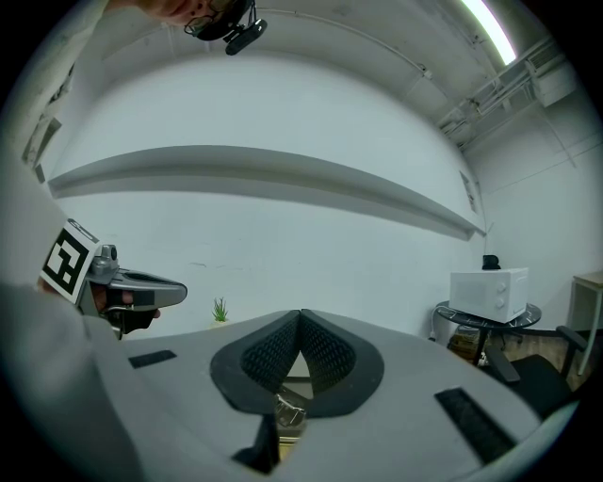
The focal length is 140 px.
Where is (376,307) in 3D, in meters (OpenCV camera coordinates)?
(0.438, 0.396, 0.724)

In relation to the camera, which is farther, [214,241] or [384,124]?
[384,124]

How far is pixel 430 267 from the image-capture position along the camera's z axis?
899mm

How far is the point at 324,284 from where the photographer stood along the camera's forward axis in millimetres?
675

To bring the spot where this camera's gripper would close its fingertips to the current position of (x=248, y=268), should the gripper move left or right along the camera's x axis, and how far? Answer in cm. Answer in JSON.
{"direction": "left", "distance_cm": 22.7}

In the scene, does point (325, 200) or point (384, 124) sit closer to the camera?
point (325, 200)

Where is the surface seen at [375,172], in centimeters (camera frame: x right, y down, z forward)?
(39.8, -35.6, 67.0)

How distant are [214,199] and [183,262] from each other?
33.2 centimetres

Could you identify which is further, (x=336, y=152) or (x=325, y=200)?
(x=325, y=200)

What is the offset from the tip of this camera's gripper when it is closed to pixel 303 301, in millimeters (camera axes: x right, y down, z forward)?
(21, 241, 531)

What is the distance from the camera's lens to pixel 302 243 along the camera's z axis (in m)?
0.685

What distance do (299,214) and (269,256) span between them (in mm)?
254

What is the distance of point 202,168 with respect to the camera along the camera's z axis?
0.625 metres

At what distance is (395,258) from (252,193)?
0.925 m

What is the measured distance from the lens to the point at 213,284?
555 mm

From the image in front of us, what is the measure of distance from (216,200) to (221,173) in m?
0.153

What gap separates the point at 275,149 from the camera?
1.825 ft

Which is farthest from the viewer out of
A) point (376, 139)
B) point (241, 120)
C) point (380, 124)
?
point (380, 124)

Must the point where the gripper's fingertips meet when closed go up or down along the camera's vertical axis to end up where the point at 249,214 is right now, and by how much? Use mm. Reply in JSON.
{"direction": "up", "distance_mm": 172}

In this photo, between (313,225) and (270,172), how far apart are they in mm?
362

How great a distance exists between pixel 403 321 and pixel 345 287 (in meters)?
0.556

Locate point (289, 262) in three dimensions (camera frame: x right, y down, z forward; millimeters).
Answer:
(-52, 107, 654)

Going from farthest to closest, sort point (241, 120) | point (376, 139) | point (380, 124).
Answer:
point (380, 124)
point (376, 139)
point (241, 120)

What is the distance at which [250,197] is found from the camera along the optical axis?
2.174ft

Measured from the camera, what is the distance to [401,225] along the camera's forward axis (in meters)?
0.879

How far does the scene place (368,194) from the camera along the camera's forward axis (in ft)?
2.772

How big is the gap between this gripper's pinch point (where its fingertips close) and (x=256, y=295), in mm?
558
